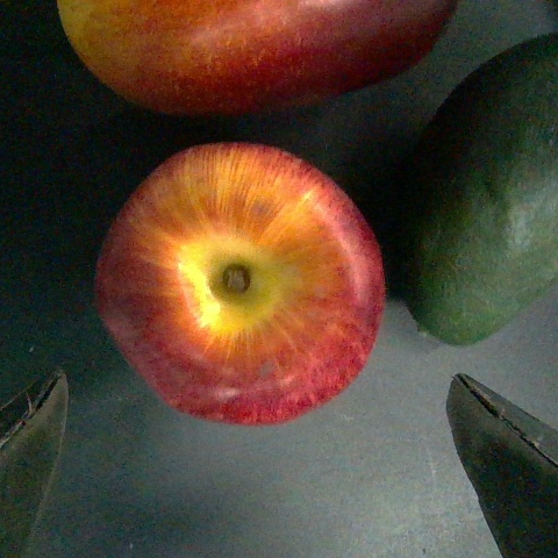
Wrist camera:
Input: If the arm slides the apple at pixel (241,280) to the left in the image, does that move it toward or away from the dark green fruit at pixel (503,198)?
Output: Away from.
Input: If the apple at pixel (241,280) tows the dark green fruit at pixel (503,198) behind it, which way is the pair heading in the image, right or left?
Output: Left.
